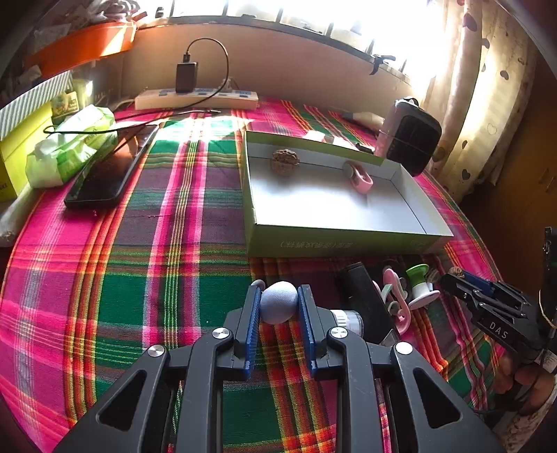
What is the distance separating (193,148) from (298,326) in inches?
9.05

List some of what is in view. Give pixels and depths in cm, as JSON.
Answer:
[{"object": "pale blue egg-shaped ball", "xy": [278, 302], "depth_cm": 10.5}]

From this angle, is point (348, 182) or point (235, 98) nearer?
point (348, 182)

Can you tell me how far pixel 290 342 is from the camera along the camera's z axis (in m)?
0.125

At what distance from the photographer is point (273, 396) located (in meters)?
0.101

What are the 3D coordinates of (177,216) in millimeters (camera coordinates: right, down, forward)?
(-85, -17, 166)

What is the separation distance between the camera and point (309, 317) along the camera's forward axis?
86 mm

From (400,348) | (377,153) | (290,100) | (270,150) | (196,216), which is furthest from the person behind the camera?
(290,100)

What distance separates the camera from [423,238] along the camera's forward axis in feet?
0.594

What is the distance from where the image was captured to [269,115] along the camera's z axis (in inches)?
14.80

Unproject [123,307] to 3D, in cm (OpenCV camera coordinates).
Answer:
(-10.3, 4.7, 10.9)

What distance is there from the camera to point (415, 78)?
46.5 cm

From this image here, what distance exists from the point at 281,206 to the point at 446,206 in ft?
1.212

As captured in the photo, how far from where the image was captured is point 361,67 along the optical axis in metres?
0.440

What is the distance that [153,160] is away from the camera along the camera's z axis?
207 mm

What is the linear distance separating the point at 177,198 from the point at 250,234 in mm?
90

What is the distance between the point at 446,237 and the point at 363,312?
161 millimetres

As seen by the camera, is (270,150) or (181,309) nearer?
(181,309)
